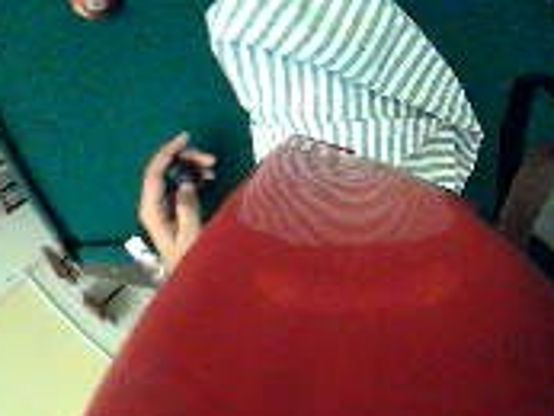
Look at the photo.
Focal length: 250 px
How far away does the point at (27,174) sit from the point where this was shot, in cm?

55.5

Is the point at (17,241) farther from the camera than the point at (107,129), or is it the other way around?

point at (17,241)

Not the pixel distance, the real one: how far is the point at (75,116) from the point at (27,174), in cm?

47.9

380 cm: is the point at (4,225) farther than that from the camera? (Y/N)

N

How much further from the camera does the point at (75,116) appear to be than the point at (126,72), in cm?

7.4

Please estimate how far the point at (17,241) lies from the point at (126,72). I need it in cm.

272.3

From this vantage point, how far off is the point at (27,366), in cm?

120.2

